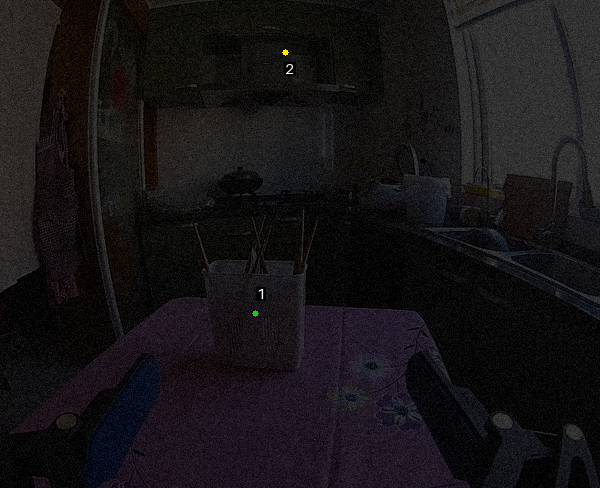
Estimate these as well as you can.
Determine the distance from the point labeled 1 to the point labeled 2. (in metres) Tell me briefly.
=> 2.14 m or so.
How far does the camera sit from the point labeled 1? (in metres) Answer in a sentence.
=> The depth is 0.41 m.
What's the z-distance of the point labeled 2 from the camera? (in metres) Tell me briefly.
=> 1.91 m.
